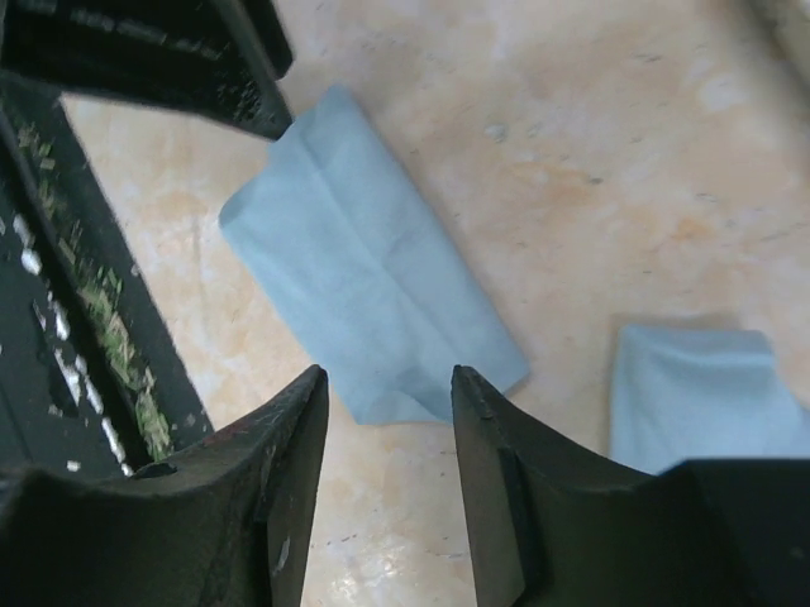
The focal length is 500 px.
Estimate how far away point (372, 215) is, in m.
0.206
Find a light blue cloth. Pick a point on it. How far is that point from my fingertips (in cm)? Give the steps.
Where the fingertips would meet: at (392, 375), depth ≈ 14.9 cm
Light blue cloth: at (356, 262), depth ≈ 20.6 cm
Forward = object depth − fingertip depth = 20.6 − 14.9 = 5.7 cm
Right of the fingertips ≈ -1.6 cm
Down from the fingertips ≈ -3.9 cm
Total distance = √(forward² + right² + down²) = √(5.7² + (-1.6)² + (-3.9)²) = 7.1 cm
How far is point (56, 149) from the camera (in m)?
0.247
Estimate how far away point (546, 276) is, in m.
0.196
